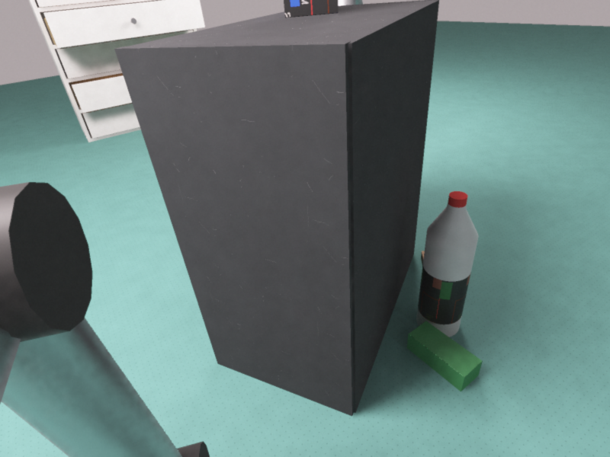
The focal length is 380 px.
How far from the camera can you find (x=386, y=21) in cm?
45.7

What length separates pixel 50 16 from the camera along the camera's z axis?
1575 millimetres

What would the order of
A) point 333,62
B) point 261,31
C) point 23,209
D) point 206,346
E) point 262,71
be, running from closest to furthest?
point 23,209 → point 333,62 → point 262,71 → point 261,31 → point 206,346

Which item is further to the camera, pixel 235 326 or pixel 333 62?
pixel 235 326

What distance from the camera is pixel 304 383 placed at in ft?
2.176

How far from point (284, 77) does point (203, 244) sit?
298mm

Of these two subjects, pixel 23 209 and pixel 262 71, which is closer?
pixel 23 209

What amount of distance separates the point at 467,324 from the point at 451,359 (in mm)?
145

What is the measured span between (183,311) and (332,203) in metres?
0.616

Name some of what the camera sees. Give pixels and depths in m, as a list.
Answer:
- block (444, 355): 0.691 m
- bottle (447, 266): 0.675 m

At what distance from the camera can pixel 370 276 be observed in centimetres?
57.5

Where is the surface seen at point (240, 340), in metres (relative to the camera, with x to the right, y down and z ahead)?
(-0.116, 0.201, 0.678)

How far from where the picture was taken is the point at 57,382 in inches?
10.28

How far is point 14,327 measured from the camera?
0.662 ft

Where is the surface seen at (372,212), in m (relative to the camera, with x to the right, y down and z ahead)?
(0.092, -0.022, 0.513)

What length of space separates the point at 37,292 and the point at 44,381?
90 mm

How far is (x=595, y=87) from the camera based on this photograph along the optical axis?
84.00 inches

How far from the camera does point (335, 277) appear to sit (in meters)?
0.490
